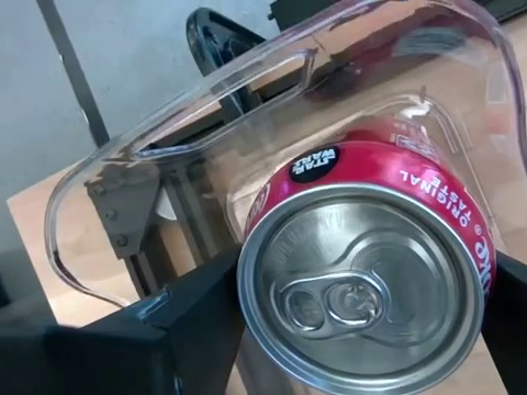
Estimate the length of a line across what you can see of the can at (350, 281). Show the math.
Actual span ≈ 5.9 cm
Edge pixels: (260, 344), (471, 198)
Span in pixels = √((471 - 260)² + (344 - 198)²) = 257 px
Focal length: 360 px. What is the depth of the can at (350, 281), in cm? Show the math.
Depth = focal length × actual span / span in pixels = 360 × 5.9 / 257 = 8.3 cm
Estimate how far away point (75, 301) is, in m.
0.277
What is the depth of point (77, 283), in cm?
27.1
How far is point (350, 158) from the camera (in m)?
0.077
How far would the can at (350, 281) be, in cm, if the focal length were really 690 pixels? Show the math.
Depth = focal length × actual span / span in pixels = 690 × 5.9 / 257 = 15.8 cm
